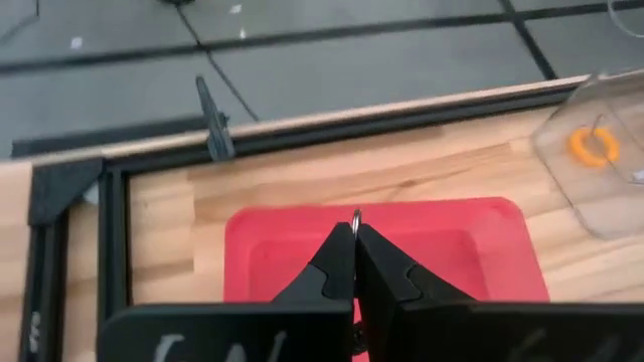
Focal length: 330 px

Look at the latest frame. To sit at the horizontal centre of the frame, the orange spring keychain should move left.
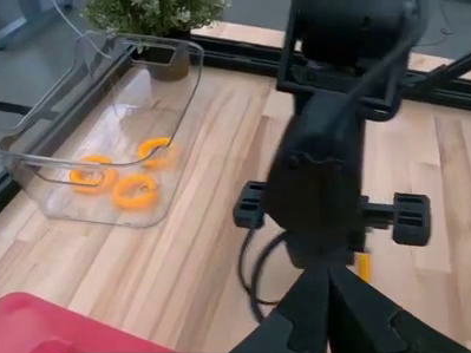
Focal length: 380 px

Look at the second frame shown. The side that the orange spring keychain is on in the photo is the left.
